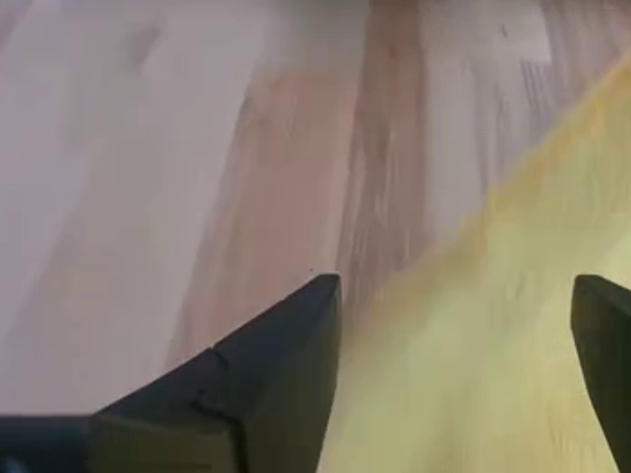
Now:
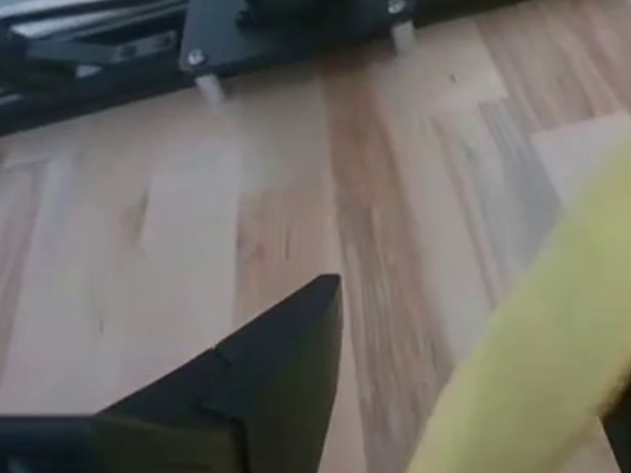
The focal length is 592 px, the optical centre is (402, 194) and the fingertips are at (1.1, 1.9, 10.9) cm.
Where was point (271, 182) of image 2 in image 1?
[293, 64]
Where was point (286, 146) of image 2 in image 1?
[317, 34]
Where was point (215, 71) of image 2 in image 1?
out of view
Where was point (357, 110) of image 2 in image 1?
[399, 26]
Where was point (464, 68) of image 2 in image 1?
[517, 24]
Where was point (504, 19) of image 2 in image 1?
out of view
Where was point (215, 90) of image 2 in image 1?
out of view
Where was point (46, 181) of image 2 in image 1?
out of view
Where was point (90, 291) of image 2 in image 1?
[70, 102]
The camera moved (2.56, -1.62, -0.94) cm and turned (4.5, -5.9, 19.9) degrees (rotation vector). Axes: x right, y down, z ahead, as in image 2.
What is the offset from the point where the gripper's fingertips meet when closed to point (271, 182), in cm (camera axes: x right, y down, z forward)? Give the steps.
Same point in image 1: (293, 64)
Lens distortion: small
Corrected for the turn = (293, 64) rotated by (-4.5, 5.9, -19.9) degrees = (326, 146)
Parallax in x = 326 - 271 = 55 px
Pixels from centre = 326 - 402 = -76 px
Depth = (focal length * move right - pixels from centre * move ahead) / parallax = (592 * 2.56 - (-76) * (-0.94)) / 55 = (1515.52 - 71.44) / 55 = 1444.08 / 55 = 26.3 cm
Right of the camera = (x - centre x) * depth / focal length = (271 - 402) * 26.3 / 592 = -5.8 cm
Down from the camera = (y - centre y) * depth / focal length = (182 - 194) * 26.3 / 592 = -0.5 cm
From the fingertips = (right, down, depth) - fingertips = (-5.8, -0.5, 26.3) - (1.1, 1.9, 10.9) = (-6.9, -2.4, 15.4) cm
Would the fingertips close on that exact spot? no
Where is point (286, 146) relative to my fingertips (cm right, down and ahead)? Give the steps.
Same point in image 1: (317, 34)
Lens distortion: small
Corrected for the turn = (317, 34) rotated by (-4.5, 5.9, -19.9) degrees = (338, 111)
Parallax in x = 338 - 286 = 52 px
Pixels from centre = 338 - 402 = -64 px
Depth = (focal length * move right - pixels from centre * move ahead) / parallax = (592 * 2.56 - (-64) * (-0.94)) / 52 = (1515.52 - 60.16) / 52 = 1455.36 / 52 = 28.0 cm
Right of the camera = (x - centre x) * depth / focal length = (286 - 402) * 28.0 / 592 = -5.5 cm
Down from the camera = (y - centre y) * depth / focal length = (146 - 194) * 28.0 / 592 = -2.3 cm
From the fingertips = (right, down, depth) - fingertips = (-5.5, -2.3, 28.0) - (1.1, 1.9, 10.9) = (-6.6, -4.2, 17.1) cm
Would the fingertips close on that exact spot? no
